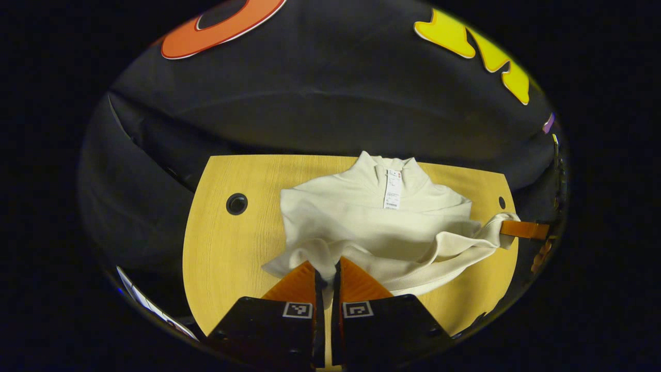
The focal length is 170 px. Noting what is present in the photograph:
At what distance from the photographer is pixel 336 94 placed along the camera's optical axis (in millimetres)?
275

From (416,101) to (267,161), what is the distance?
391 mm

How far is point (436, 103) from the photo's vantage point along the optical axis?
0.261m

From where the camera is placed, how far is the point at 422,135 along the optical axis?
355 mm

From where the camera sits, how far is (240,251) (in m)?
0.289

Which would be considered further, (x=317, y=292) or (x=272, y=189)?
(x=272, y=189)

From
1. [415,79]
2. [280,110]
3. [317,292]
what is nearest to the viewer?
[317,292]

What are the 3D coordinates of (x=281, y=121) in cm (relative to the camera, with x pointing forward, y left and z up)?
(33.8, 11.0, 17.4)

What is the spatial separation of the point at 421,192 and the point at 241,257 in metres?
0.402

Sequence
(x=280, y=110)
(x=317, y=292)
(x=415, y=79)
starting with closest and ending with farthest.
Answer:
(x=317, y=292) → (x=415, y=79) → (x=280, y=110)

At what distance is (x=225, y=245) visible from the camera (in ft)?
0.958

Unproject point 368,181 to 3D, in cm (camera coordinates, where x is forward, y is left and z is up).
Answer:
(30.9, -7.5, 1.7)

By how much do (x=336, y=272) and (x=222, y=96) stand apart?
16.17 inches

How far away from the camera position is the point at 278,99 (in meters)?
0.283

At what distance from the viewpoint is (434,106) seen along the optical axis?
0.268m

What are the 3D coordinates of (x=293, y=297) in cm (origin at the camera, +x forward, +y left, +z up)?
(7.1, 2.0, -6.8)

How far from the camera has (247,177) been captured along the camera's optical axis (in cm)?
37.6

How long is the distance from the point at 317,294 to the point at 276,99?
0.360 meters

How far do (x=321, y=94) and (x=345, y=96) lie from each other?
46 millimetres

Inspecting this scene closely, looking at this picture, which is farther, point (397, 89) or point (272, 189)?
point (272, 189)

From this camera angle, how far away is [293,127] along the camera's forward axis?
35.8cm

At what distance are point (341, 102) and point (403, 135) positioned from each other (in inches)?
7.17
